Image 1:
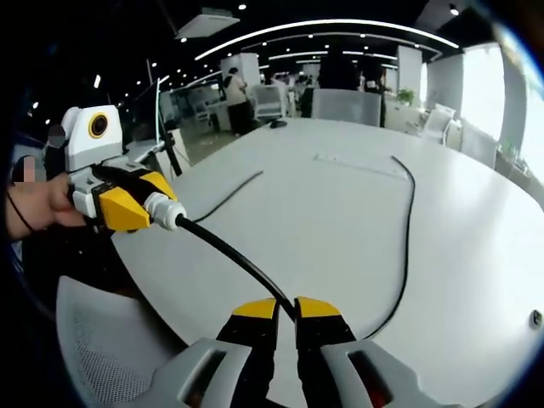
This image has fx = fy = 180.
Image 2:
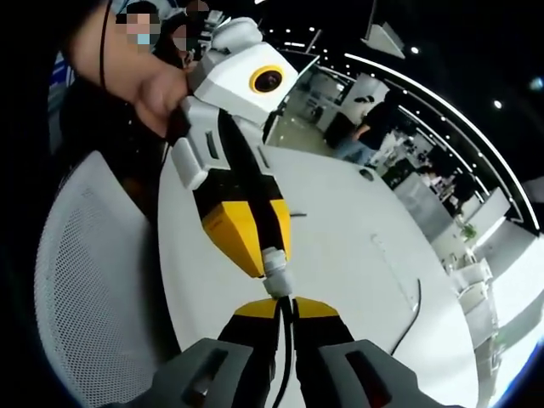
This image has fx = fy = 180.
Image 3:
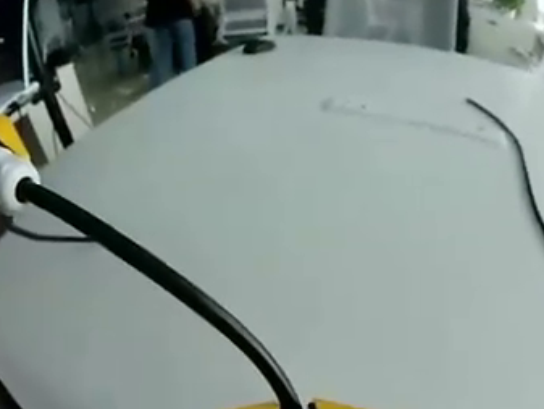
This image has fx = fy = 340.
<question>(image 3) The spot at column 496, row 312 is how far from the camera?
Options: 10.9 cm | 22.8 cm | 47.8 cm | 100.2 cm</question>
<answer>22.8 cm</answer>
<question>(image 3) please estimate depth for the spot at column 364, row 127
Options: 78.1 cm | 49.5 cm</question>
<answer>49.5 cm</answer>
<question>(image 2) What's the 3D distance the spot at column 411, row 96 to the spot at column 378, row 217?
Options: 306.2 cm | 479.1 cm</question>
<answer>479.1 cm</answer>
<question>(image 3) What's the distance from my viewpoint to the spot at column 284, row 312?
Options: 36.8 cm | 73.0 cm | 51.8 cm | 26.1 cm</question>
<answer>26.1 cm</answer>
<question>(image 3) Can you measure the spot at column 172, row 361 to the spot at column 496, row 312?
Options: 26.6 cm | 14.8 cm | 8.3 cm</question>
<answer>26.6 cm</answer>
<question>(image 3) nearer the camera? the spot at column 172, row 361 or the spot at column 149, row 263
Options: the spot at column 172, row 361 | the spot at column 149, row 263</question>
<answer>the spot at column 149, row 263</answer>
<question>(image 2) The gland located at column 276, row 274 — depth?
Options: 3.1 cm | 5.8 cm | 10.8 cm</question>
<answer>10.8 cm</answer>
